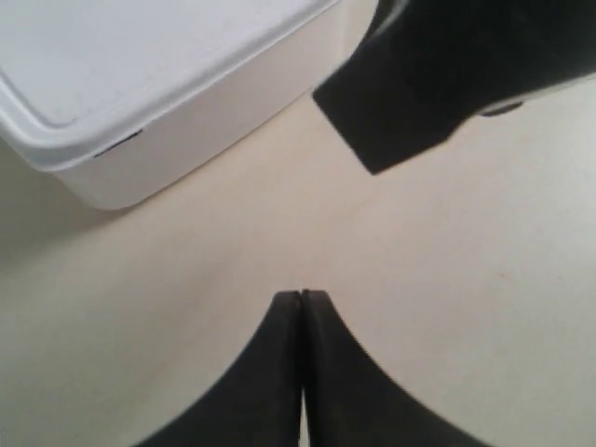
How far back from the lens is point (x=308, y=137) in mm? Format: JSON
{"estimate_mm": 252}

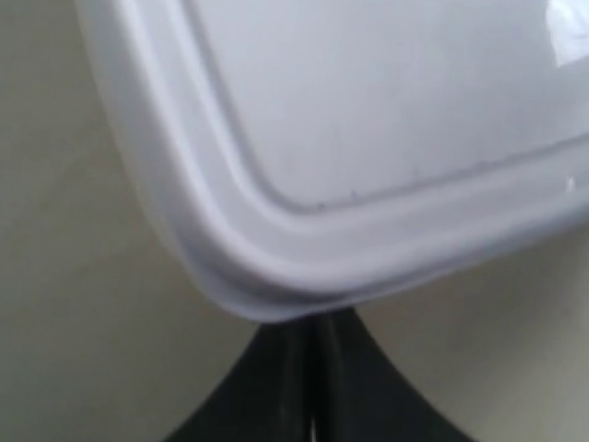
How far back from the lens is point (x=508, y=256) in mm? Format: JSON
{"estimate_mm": 191}

